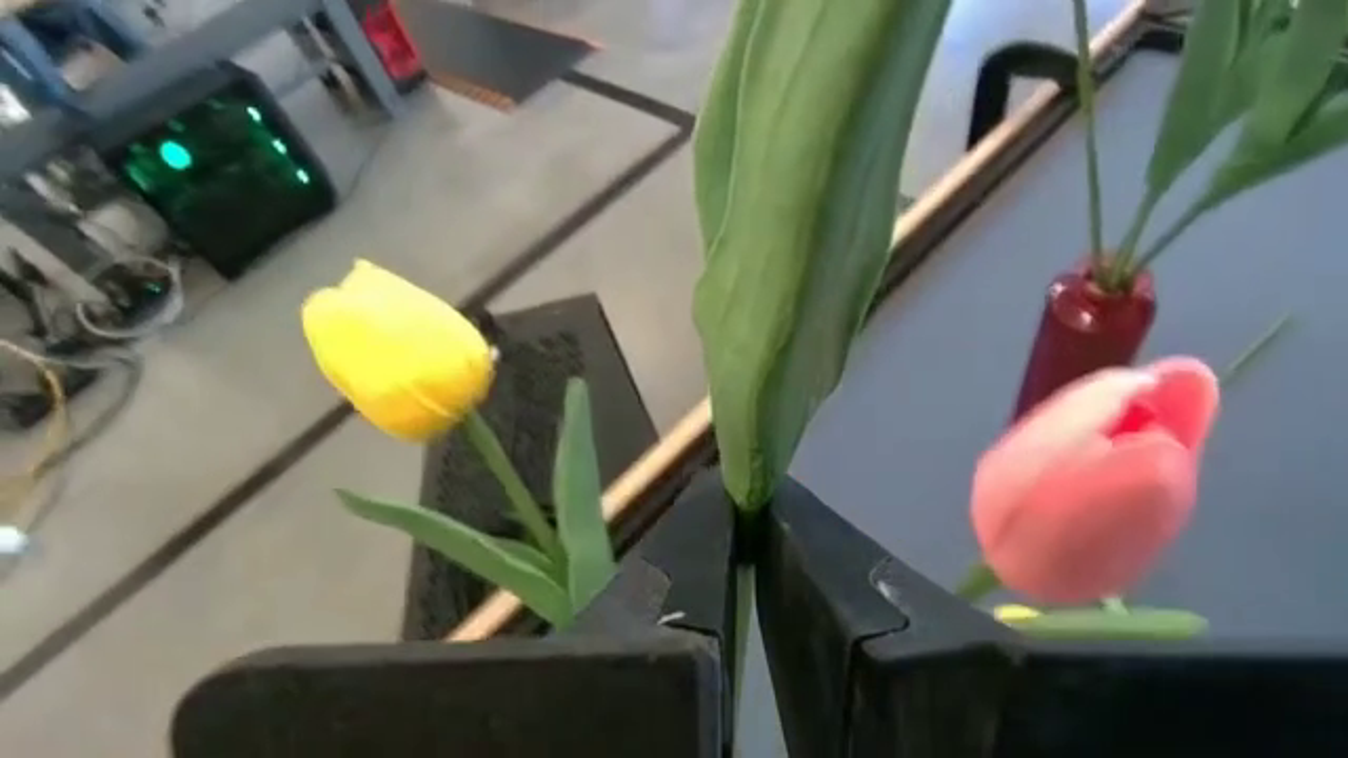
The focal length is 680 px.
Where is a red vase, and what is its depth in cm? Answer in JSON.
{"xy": [1098, 323], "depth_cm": 34.4}
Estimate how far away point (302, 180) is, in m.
2.176
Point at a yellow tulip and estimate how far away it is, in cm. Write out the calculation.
Pixel: (401, 348)
Edge pixels: (334, 286), (462, 414)
Apparent span = sqrt((462 - 334)^2 + (414 - 286)^2) = 181 px
Physical span ≈ 4.5 cm
Depth = focal length * physical span / apparent span = 680 * 4.5 / 181 = 16.9 cm
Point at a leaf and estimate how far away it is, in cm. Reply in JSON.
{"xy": [578, 491], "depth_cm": 20.2}
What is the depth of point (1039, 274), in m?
0.509
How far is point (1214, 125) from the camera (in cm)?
25.7
